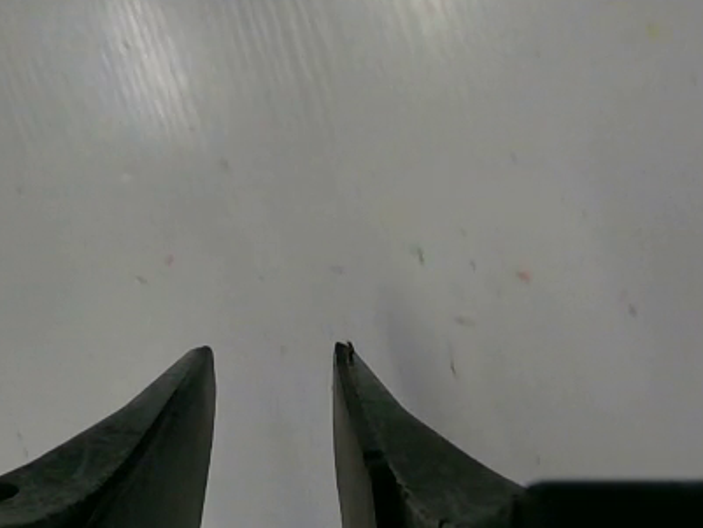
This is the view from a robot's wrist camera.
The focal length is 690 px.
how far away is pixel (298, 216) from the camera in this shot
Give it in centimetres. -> 25.6 centimetres
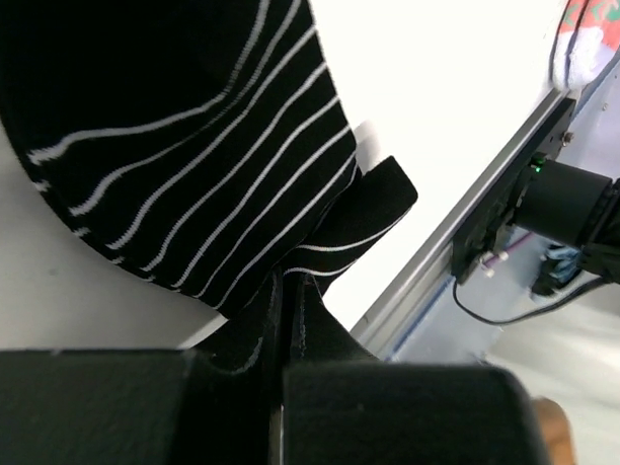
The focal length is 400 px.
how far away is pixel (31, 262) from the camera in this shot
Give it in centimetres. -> 8.9 centimetres
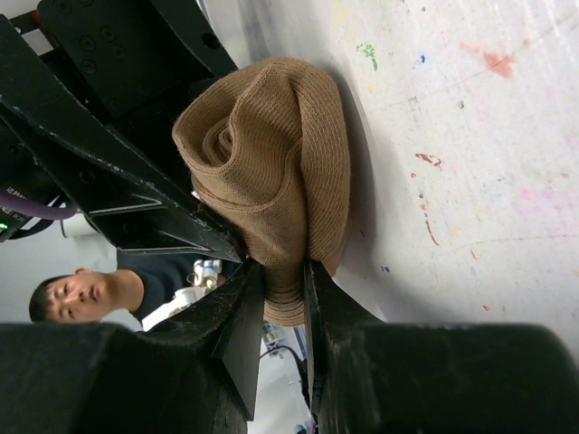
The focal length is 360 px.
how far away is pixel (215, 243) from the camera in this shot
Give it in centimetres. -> 12.9 centimetres
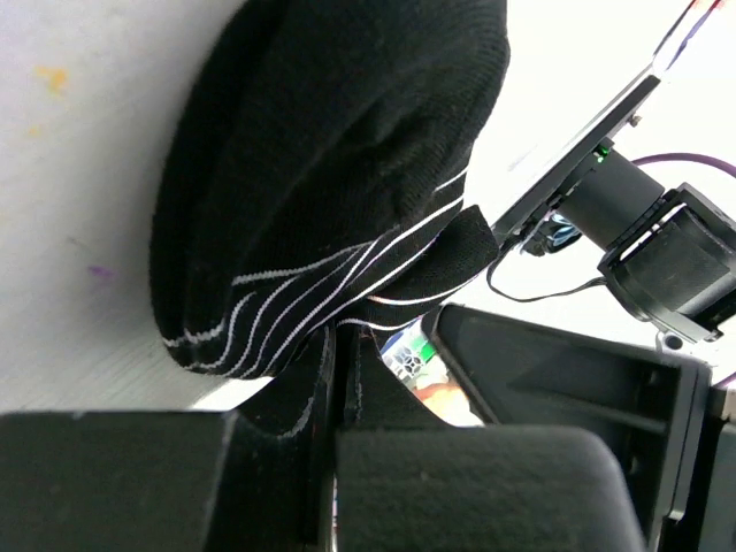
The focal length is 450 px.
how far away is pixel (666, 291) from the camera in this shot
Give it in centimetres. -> 31.5 centimetres
